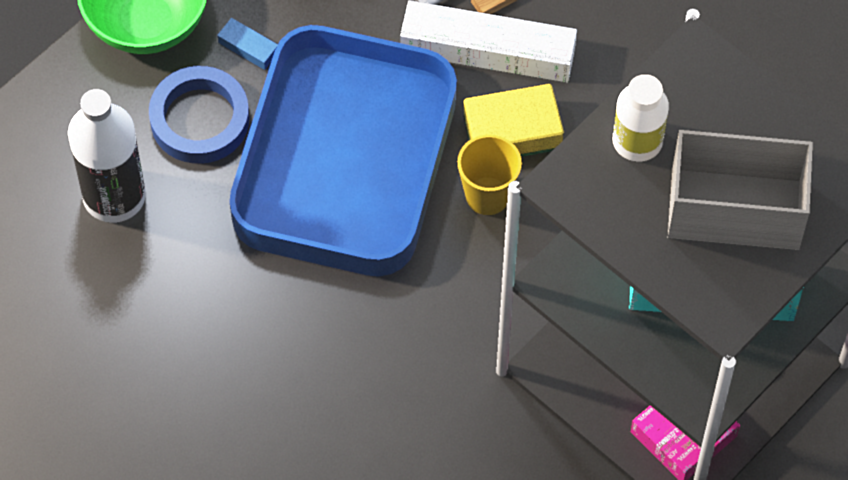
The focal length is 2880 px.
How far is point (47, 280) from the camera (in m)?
3.030
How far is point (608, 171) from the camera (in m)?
2.620
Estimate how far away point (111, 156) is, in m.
2.934
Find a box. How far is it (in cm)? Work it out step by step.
Location: (491, 41)
Opposite edges: (403, 27), (572, 56)
Span in pixels = √((572 − 403)² + (56 − 27)²) = 171 px
Physical span ≈ 18.7 cm
Depth = focal length × physical span ÷ span in pixels = 2880 × 18.7 ÷ 171 = 314.9 cm
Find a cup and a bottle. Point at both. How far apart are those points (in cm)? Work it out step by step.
Cup: pixel (488, 172), depth ≈ 307.5 cm
Bottle: pixel (641, 119), depth ≈ 256.2 cm
Gap across the image ≈ 13.0 cm
Depth gap = 307.5 − 256.2 = 51.3 cm
Straight-line distance = √(gap across the image² + depth gap²) = √(13.0² + 51.3²) = 52.9 cm
